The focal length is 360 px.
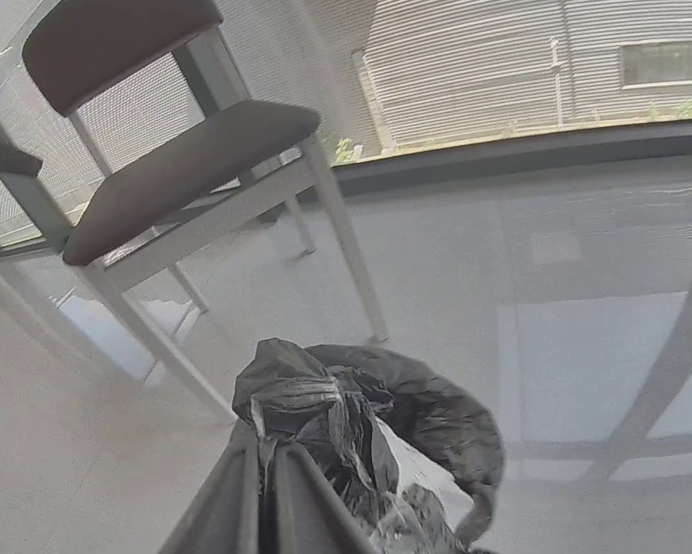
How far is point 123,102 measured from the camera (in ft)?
3.417

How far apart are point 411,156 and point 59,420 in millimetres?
1229

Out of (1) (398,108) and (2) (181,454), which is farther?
(1) (398,108)

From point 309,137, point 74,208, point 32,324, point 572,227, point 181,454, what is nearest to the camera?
point 309,137

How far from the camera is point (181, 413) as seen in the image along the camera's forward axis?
2.237 ft

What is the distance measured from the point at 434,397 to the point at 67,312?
4.613ft

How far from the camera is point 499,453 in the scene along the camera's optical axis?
298 mm

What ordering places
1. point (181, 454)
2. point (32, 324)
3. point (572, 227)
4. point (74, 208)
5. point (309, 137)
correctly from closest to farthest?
point (309, 137) < point (181, 454) < point (572, 227) < point (32, 324) < point (74, 208)

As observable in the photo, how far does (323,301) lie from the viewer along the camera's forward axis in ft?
2.675

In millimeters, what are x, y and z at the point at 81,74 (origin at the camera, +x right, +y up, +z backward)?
(-480, 382, -500)

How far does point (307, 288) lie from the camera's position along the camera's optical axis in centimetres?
85.9

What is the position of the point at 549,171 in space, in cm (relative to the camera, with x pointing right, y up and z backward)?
(53.6, 25.9, -89.2)

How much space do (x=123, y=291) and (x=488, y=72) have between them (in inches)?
37.40

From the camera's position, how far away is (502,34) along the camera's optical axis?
766 millimetres

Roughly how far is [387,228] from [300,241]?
0.816ft

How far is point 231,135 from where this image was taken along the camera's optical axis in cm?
44.8

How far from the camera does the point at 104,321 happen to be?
1.018 m

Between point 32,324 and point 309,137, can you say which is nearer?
point 309,137

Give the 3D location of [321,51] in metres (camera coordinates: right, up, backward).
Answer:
(-0.044, 0.606, -0.884)

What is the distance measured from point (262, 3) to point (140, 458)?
1147mm

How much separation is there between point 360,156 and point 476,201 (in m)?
0.382

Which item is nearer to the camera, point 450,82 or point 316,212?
point 450,82

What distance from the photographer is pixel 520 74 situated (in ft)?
2.710
